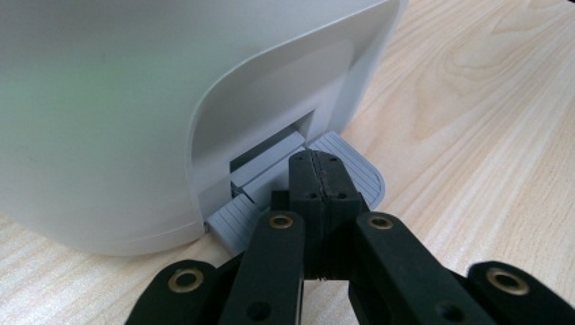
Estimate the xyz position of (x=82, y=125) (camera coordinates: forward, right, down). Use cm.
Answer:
(4.7, -3.3, -0.6)

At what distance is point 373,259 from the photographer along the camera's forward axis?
6.1 cm

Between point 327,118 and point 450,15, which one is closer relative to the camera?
point 327,118

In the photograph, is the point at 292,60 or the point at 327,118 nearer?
the point at 292,60

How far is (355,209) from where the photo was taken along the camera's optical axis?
0.077 m

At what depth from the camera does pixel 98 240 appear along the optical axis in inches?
3.21

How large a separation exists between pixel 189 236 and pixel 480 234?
120 millimetres

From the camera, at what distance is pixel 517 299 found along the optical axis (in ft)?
0.164

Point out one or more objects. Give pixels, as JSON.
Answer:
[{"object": "grey ribbed foot pedal", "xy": [353, 174]}]

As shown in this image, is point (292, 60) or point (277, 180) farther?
point (277, 180)

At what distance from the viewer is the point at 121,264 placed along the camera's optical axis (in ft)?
0.338

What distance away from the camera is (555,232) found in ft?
0.433

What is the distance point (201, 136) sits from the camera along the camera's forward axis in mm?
73

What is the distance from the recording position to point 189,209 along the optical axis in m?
0.083

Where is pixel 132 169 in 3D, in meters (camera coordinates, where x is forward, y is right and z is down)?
(0.060, -0.032, 0.001)

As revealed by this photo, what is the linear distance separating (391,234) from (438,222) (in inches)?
2.97

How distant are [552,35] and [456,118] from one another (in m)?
0.173

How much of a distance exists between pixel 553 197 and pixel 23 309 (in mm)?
222
